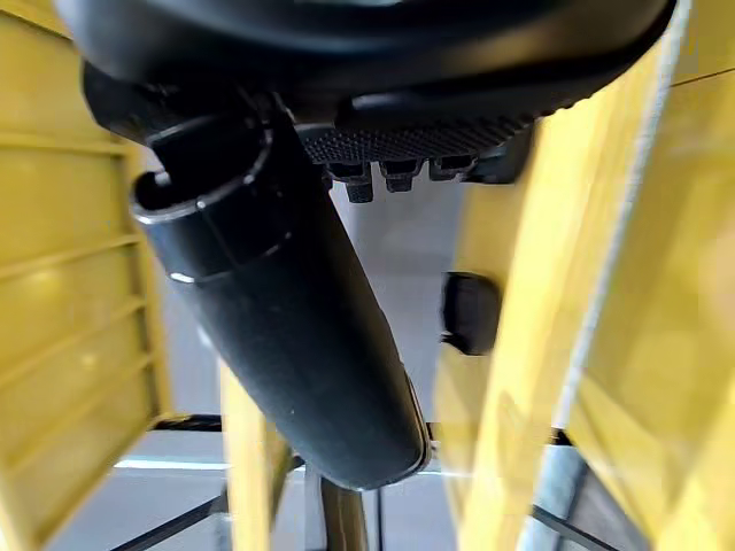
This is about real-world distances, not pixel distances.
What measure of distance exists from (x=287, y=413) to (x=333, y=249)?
36 mm

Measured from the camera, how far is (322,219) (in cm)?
6.6

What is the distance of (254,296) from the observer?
0.202ft

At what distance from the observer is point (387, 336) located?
8.3 cm

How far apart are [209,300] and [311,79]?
0.041 m

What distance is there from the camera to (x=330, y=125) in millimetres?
60

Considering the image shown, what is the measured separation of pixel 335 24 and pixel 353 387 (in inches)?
2.45

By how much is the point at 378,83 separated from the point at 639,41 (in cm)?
4.2

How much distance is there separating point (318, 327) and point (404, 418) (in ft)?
0.112

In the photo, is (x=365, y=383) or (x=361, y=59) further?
(x=365, y=383)

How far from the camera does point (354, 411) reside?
0.246 ft

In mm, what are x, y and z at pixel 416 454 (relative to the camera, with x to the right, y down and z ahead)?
(13, 43, 89)

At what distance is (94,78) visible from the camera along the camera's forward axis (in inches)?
2.10

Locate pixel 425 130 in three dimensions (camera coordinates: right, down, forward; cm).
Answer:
(1.1, -2.9, 6.4)

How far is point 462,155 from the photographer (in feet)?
0.257

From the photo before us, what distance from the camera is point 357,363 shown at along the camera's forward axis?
7.3 centimetres

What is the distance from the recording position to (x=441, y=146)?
72mm

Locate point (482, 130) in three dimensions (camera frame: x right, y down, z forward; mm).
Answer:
(22, -30, 66)

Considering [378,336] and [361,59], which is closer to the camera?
[361,59]

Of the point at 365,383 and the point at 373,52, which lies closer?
the point at 373,52
